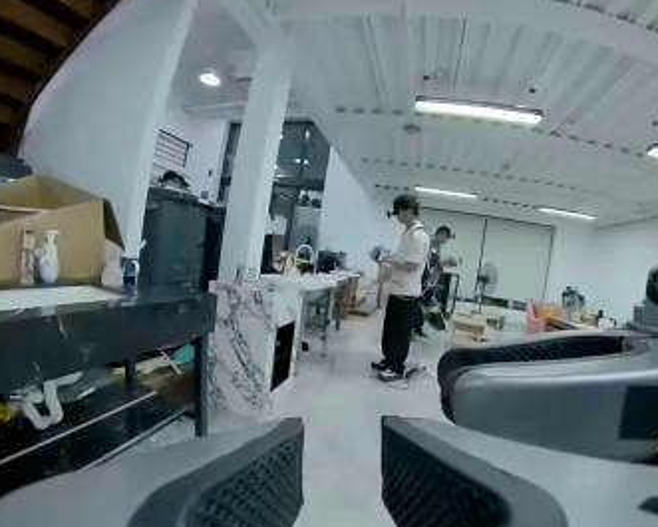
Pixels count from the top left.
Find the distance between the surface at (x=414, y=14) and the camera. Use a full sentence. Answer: The z-distance from the camera to the surface at (x=414, y=14) is 63.0 in.
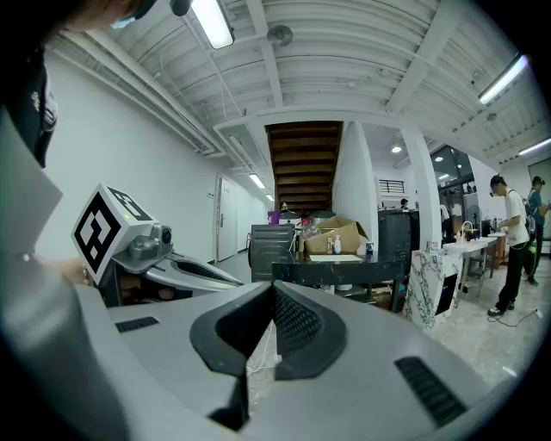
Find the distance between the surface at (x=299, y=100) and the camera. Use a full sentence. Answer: The z-distance from the camera to the surface at (x=299, y=100) is 59.9 in.
